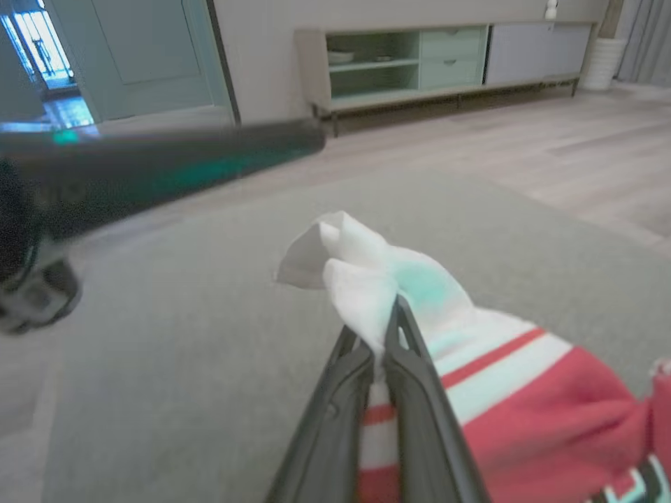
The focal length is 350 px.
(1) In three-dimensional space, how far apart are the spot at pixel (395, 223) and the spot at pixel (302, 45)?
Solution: About 189 cm
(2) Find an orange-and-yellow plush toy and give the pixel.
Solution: Orange-and-yellow plush toy not found
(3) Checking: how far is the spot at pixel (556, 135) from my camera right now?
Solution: About 172 cm
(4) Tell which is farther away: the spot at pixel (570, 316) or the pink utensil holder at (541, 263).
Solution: Not in frame
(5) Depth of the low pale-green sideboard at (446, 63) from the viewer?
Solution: About 197 cm
